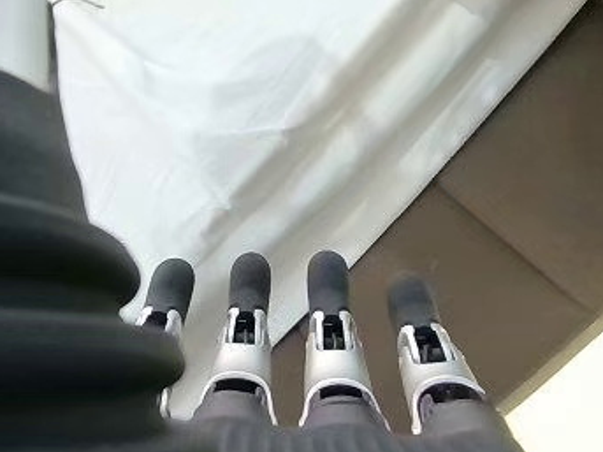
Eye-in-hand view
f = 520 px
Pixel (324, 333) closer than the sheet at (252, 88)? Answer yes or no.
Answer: Yes
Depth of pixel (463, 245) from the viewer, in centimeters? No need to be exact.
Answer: Approximately 49 centimeters
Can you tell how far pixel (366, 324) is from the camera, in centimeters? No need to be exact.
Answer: Approximately 51 centimeters
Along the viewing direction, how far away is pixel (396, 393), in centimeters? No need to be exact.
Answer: Approximately 49 centimeters
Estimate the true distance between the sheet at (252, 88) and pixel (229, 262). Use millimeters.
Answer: Approximately 162 millimeters
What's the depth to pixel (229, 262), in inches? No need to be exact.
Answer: Approximately 19 inches
